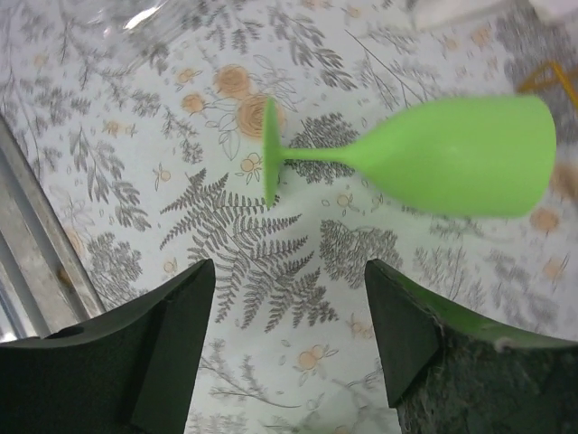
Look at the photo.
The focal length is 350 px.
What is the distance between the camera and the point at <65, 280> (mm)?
269 mm
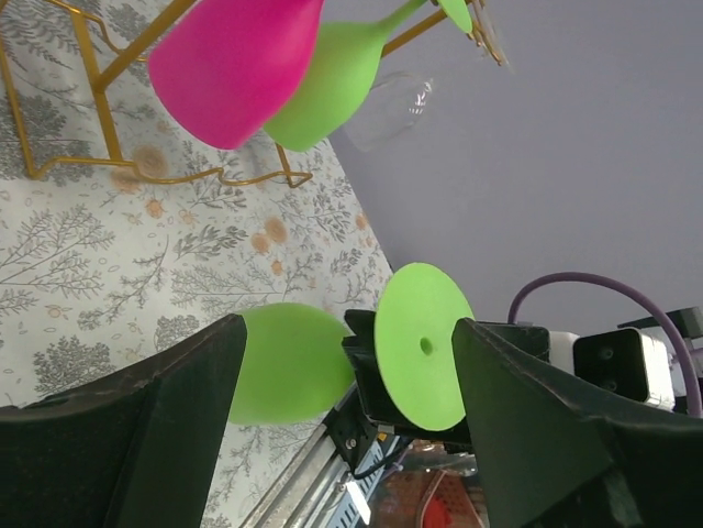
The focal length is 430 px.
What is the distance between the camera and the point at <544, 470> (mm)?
74 mm
